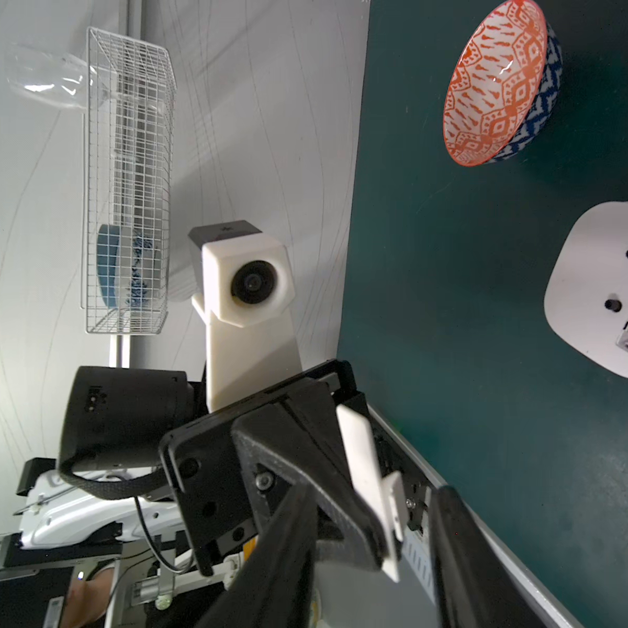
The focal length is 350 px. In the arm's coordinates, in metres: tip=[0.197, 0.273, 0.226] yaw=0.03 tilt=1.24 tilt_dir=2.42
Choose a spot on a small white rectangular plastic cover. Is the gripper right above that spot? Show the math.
Small white rectangular plastic cover: pixel (364, 468)
Where the gripper would land: (397, 503)
Error right in the picture ≈ -0.009 m
Error up in the picture ≈ 0.008 m
Picture right, in the arm's axes = (cos(yaw), sin(yaw)) = (cos(0.03), sin(0.03)) = (1.000, 0.030)
Picture up, in the arm's axes = (-sin(yaw), cos(yaw)) = (-0.030, 1.000)
Move = error right * picture right + error up * picture up = -0.009 * (1.000, 0.030) + 0.008 * (-0.030, 1.000) = (-0.009, 0.008) m
New position = tip + move = (0.197, 0.273) + (-0.009, 0.008) = (0.188, 0.281) m
Length of the move = sqrt((-0.009)^2 + 0.008^2) = 0.012 m
Lined up (within 0.02 m)? 0.012 < 0.02, so yes
